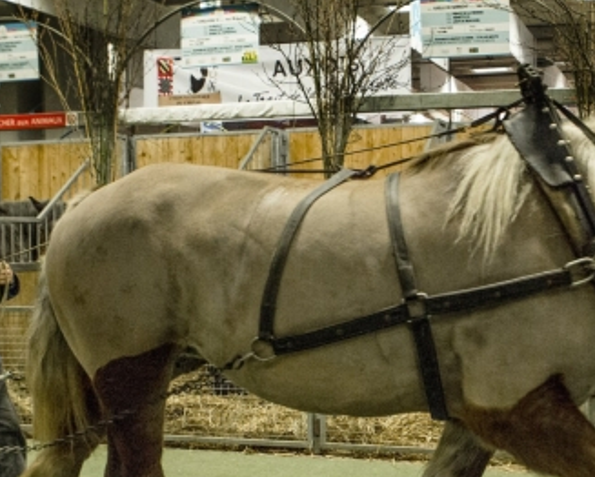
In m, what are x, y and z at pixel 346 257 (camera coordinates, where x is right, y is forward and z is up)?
(0.13, 2.43, -0.05)

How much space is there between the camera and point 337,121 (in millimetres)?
4933

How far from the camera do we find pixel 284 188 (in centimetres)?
270

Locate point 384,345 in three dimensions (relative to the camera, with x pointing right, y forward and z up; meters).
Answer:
(0.23, 2.37, -0.28)

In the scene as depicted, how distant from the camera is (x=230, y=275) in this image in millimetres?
2600

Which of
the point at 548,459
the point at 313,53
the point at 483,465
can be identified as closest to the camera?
the point at 548,459

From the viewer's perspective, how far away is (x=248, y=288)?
101 inches

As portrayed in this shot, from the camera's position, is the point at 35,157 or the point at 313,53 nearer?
the point at 313,53

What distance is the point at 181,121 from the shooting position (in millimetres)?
6554

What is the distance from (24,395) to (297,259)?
4.18m

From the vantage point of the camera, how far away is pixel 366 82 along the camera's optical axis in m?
5.13

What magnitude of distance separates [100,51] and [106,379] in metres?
2.98

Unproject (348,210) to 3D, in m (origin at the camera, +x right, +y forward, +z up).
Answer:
(0.14, 2.50, 0.08)

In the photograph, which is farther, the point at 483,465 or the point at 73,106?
the point at 73,106

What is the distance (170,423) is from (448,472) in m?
3.05

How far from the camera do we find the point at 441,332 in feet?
7.62

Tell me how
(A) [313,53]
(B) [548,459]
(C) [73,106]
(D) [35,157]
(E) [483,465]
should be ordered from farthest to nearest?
1. (C) [73,106]
2. (D) [35,157]
3. (A) [313,53]
4. (E) [483,465]
5. (B) [548,459]

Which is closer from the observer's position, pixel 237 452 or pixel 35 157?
pixel 237 452

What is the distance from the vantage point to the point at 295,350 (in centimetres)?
246

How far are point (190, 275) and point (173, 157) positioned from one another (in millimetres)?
4230

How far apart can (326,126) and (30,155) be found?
336 cm

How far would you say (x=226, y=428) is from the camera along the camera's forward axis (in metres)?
5.35

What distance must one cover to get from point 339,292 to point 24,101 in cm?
1034
